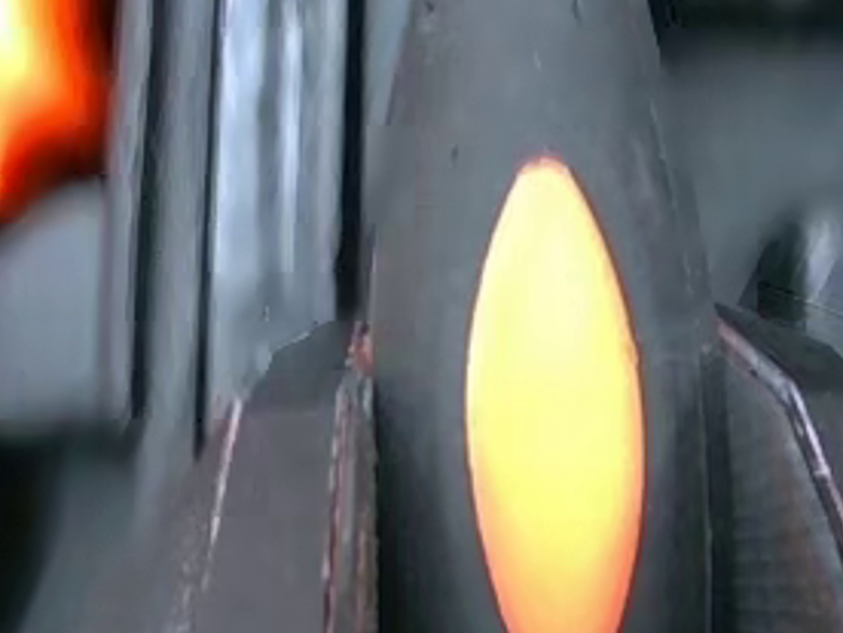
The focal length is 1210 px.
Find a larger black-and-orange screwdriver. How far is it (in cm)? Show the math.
Position in the image: (542, 319)
Endpoints: (377, 236), (698, 228)
Span in pixels = √((698 − 377)² + (236 − 228)²) = 321 px
Physical span ≈ 2.2 cm
Distance from the camera = focal length × physical span / span in pixels = 1210 × 2.2 / 321 = 8.3 cm
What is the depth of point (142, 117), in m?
0.110
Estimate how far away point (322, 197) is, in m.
0.107
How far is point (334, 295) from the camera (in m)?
0.106
